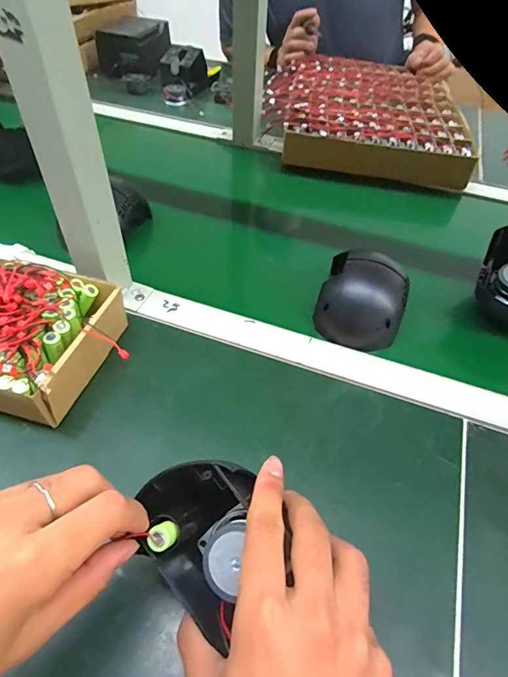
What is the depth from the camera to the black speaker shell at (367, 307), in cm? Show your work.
Opposite edges: (378, 252), (348, 348)
Physical span across the view ≈ 10.8 cm
Span in the image = √((378 - 348)² + (348 - 252)²) = 101 px
Focal length ≈ 420 px
Depth = focal length · physical span / span in the image = 420 · 10.8 / 101 = 44.9 cm
